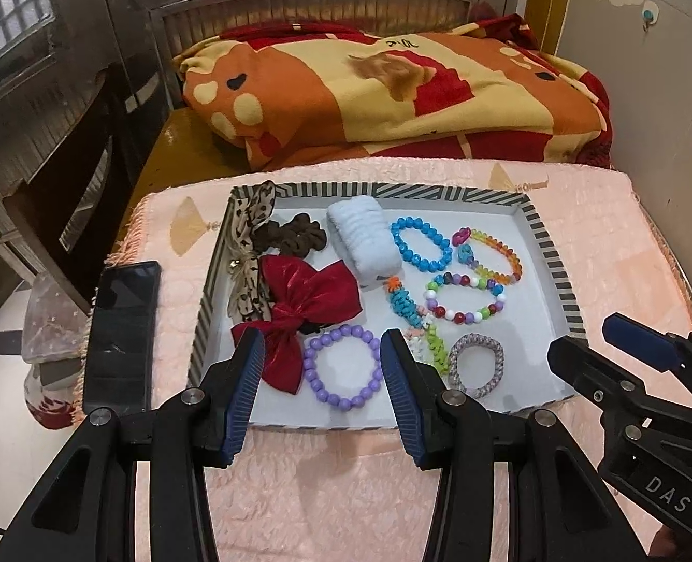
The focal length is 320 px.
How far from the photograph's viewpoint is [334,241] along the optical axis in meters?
0.302

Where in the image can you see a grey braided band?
(475, 371)

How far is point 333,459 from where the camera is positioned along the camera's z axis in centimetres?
20.9

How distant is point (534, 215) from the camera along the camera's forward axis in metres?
0.302

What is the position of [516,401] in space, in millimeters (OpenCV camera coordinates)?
(146, 104, 232)

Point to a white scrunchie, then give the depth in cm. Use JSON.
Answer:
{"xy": [364, 242], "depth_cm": 26.8}

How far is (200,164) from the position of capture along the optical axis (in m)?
0.390

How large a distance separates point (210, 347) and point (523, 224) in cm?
34.5

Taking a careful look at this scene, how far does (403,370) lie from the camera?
0.314 ft

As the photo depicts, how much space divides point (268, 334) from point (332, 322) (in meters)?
0.051

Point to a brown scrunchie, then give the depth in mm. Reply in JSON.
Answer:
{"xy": [291, 240], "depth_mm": 280}

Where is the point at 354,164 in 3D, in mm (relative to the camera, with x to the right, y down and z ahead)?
(10, -126, 330)

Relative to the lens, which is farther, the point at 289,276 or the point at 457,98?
the point at 457,98

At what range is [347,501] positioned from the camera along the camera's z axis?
0.192 m

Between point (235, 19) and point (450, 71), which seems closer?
point (450, 71)

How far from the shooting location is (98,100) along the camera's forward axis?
1.069ft

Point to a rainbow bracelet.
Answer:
(491,255)

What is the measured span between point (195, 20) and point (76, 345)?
68.7cm

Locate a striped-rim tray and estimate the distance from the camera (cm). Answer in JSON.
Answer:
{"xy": [551, 255], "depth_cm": 27.9}

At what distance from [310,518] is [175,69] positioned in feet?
2.219

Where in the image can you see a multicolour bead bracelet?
(465, 297)

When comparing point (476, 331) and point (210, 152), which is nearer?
point (476, 331)

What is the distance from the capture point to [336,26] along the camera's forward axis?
0.432m
